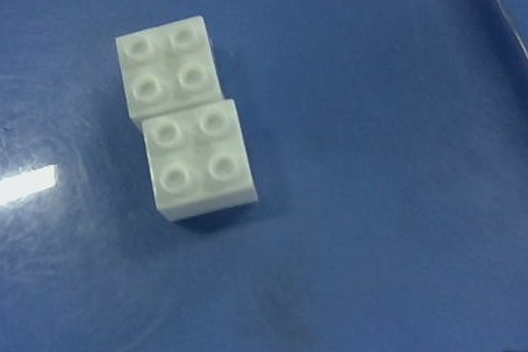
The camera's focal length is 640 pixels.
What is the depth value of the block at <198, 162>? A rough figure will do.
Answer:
around 0.21 metres
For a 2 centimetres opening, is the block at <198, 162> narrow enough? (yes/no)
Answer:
no
